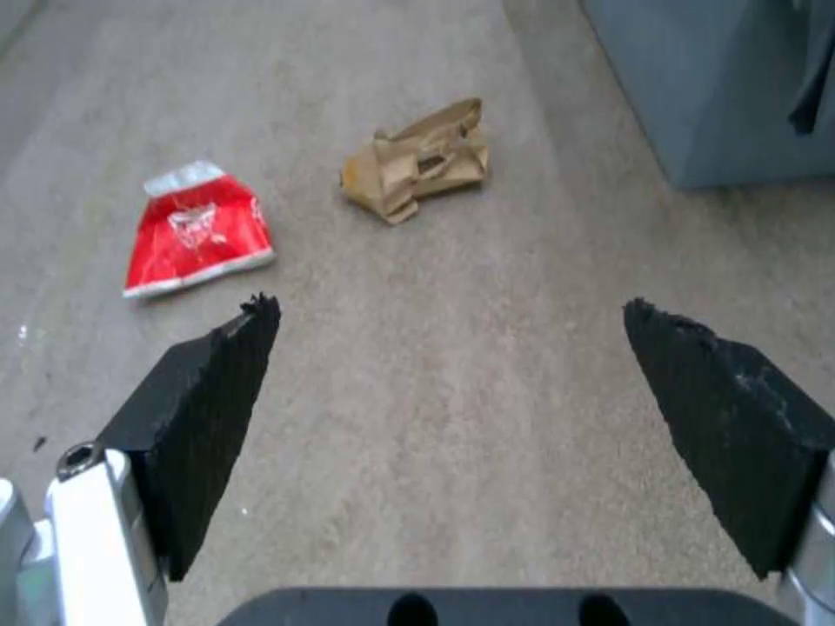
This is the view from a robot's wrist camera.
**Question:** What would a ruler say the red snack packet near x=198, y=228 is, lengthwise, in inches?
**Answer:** 5.6 inches, roughly.

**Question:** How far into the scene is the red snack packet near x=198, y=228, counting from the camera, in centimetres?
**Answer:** Roughly 46.0 centimetres from the viewpoint.

